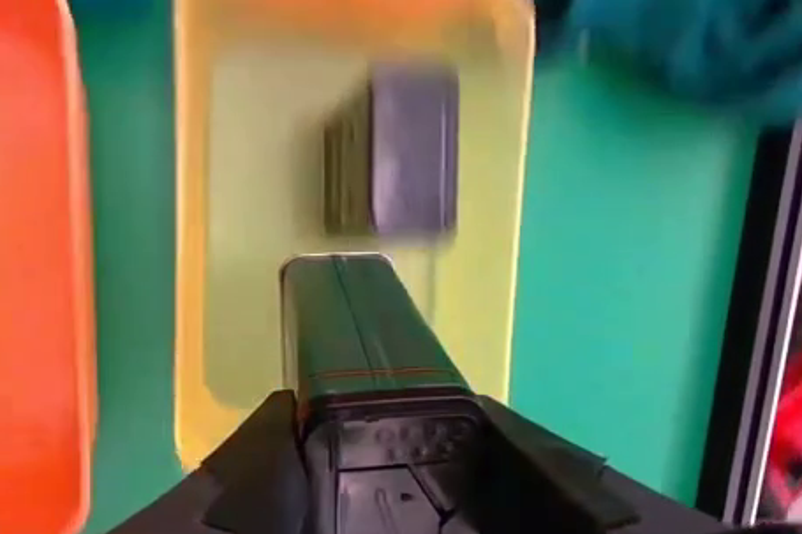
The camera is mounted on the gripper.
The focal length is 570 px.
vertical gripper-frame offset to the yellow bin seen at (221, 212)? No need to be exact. Up: 1 centimetre.
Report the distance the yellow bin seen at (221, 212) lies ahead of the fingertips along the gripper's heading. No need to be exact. 16 centimetres.
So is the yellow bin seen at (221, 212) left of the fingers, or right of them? Left.
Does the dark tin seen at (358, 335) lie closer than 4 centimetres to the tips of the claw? Yes.
